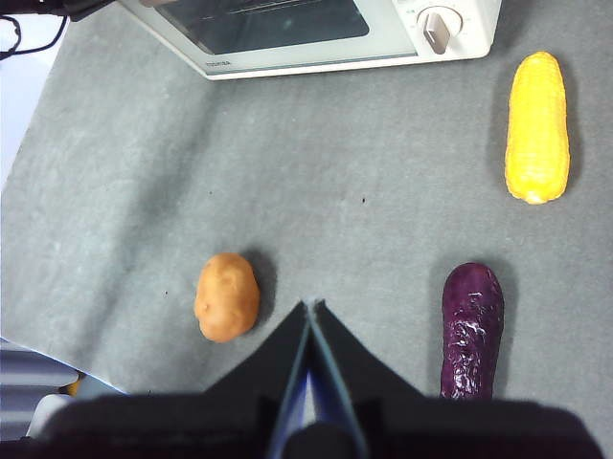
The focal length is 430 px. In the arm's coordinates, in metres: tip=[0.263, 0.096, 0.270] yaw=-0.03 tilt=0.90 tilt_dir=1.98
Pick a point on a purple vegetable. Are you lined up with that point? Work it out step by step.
Purple vegetable: pixel (473, 305)
Where the gripper would land if lowered straight down: (456, 376)
Offset right in the picture: about 0.020 m
Offset up in the picture: about 0.049 m
Picture right, in the arm's axes = (cos(yaw), sin(yaw)) = (cos(-0.03), sin(-0.03)) = (1.000, -0.030)
Picture up, in the arm's axes = (-sin(yaw), cos(yaw)) = (0.030, 1.000)
Move = offset right * picture right + offset up * picture up = 0.020 * (1.000, -0.030) + 0.049 * (0.030, 1.000) = (0.021, 0.048) m
Target = tip + move = (0.263, 0.096) + (0.021, 0.048) = (0.284, 0.144) m
Distance to move = sqrt(0.021^2 + 0.048^2) = 0.052 m
Lined up (within 0.02 m)? 0.052 >= 0.02, so no
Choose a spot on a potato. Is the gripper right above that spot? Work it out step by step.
Potato: pixel (226, 305)
Where the gripper would land if lowered straight down: (456, 376)
Offset right in the picture: about -0.207 m
Offset up in the picture: about 0.070 m
Picture right, in the arm's axes = (cos(yaw), sin(yaw)) = (cos(-0.03), sin(-0.03)) = (1.000, -0.030)
Picture up, in the arm's axes = (-sin(yaw), cos(yaw)) = (0.030, 1.000)
Move = offset right * picture right + offset up * picture up = -0.207 * (1.000, -0.030) + 0.070 * (0.030, 1.000) = (-0.205, 0.076) m
Target = tip + move = (0.263, 0.096) + (-0.205, 0.076) = (0.058, 0.172) m
Distance to move = sqrt((-0.205)^2 + 0.076^2) = 0.219 m
Lined up (within 0.02 m)? 0.219 >= 0.02, so no
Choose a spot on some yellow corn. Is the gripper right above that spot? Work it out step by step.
Yellow corn: pixel (537, 162)
Where the gripper would land if lowered straight down: (456, 376)
Offset right in the picture: about 0.081 m
Offset up in the picture: about 0.150 m
Picture right, in the arm's axes = (cos(yaw), sin(yaw)) = (cos(-0.03), sin(-0.03)) = (1.000, -0.030)
Picture up, in the arm's axes = (-sin(yaw), cos(yaw)) = (0.030, 1.000)
Move = offset right * picture right + offset up * picture up = 0.081 * (1.000, -0.030) + 0.150 * (0.030, 1.000) = (0.086, 0.148) m
Target = tip + move = (0.263, 0.096) + (0.086, 0.148) = (0.349, 0.244) m
Distance to move = sqrt(0.086^2 + 0.148^2) = 0.171 m
Lined up (within 0.02 m)? 0.171 >= 0.02, so no
